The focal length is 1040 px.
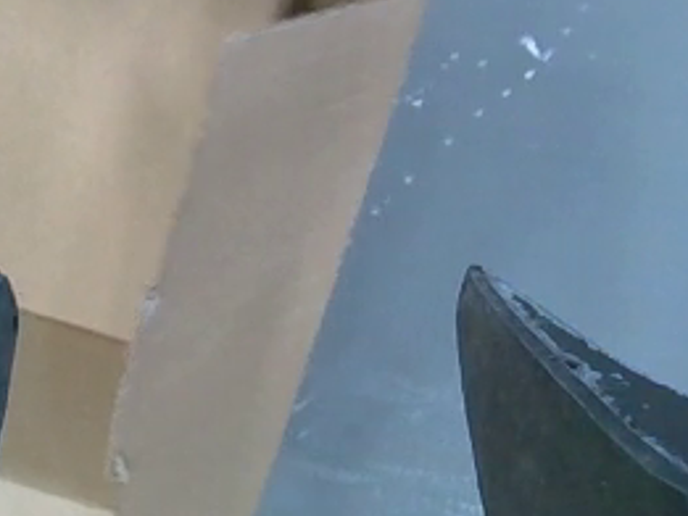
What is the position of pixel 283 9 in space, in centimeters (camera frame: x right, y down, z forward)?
(-1.6, -6.5, 26.4)

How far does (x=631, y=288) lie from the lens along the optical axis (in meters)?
0.376

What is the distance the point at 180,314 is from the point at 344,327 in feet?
0.476

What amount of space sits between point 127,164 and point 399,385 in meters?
0.122

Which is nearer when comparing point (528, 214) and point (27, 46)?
point (27, 46)

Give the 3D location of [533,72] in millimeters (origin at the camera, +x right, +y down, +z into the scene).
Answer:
(70, -69, 385)

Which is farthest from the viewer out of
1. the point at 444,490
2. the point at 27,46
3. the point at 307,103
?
the point at 444,490

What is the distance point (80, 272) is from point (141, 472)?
115 millimetres

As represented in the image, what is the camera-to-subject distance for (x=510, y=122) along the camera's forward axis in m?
0.382

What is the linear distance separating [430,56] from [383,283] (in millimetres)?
87

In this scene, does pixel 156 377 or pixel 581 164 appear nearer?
pixel 156 377

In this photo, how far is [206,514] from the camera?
278 millimetres

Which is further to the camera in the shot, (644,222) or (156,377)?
(644,222)

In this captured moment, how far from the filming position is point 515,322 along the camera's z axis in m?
0.127

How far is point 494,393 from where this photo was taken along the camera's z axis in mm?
132

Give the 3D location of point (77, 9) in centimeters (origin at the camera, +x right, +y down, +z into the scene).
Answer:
(-7.4, -6.9, 27.8)

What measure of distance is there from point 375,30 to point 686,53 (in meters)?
0.212

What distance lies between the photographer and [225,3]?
0.883 feet

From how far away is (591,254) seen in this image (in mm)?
376

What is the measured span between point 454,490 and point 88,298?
13.9 centimetres

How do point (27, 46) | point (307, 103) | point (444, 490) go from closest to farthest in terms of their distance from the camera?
point (307, 103) < point (27, 46) < point (444, 490)

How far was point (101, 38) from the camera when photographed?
0.284 meters

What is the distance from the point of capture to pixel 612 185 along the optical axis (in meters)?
0.381
